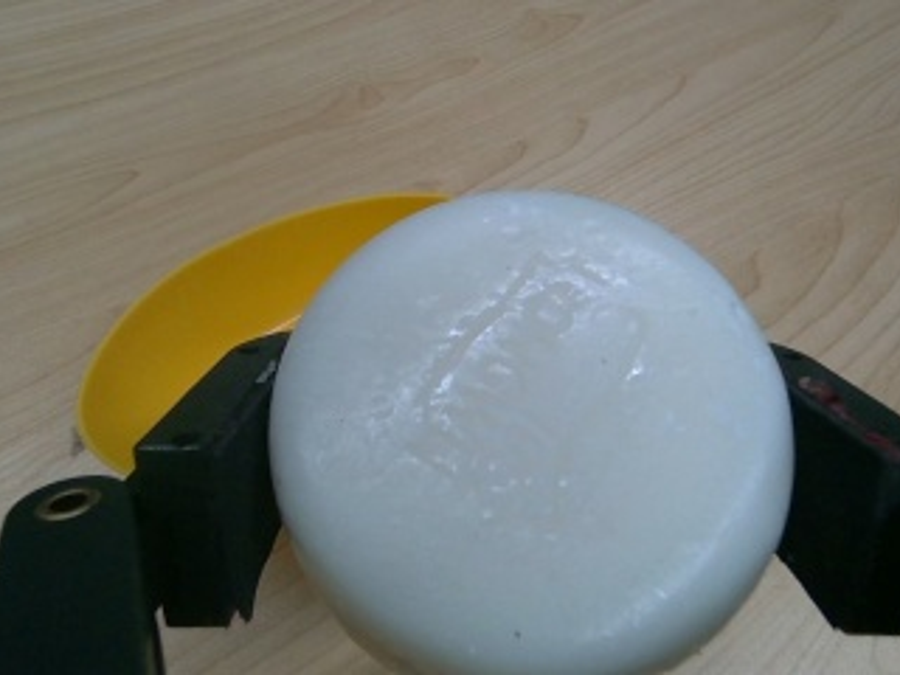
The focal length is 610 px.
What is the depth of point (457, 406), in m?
0.070
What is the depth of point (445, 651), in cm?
6.1
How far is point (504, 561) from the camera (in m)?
0.064
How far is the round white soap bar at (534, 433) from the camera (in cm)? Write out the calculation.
True size ~ 6.1 cm
Endpoints: (271, 433), (788, 433)
Size in pixels = 788 - 271 = 517 px
Distance = focal length * true size / size in pixels = 610 * 6.1 / 517 = 7.2 cm
